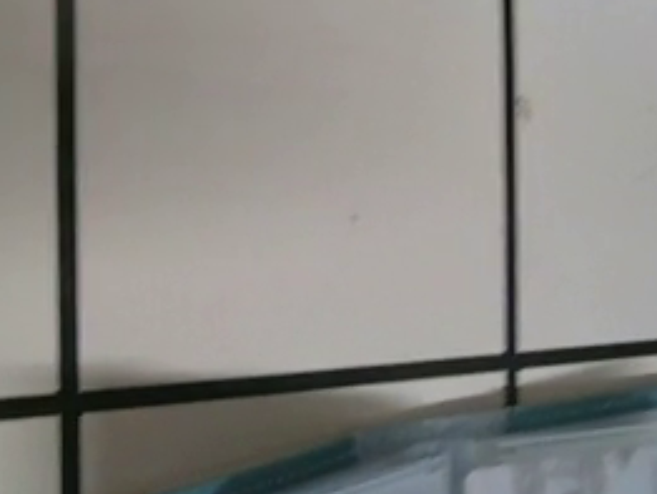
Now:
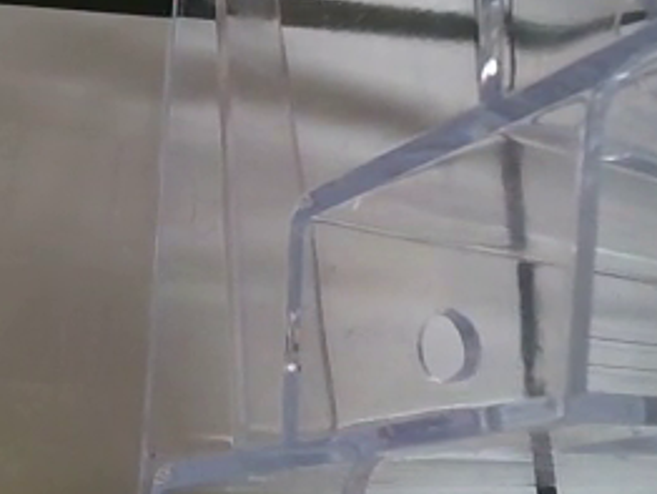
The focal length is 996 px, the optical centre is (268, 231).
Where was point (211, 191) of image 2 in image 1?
out of view
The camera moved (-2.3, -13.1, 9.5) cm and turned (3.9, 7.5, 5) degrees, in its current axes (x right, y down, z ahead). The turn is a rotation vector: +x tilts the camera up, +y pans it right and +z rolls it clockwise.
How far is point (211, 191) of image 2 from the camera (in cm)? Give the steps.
Same point in image 1: out of view, so can't triangulate
Depth: about 11.0 cm
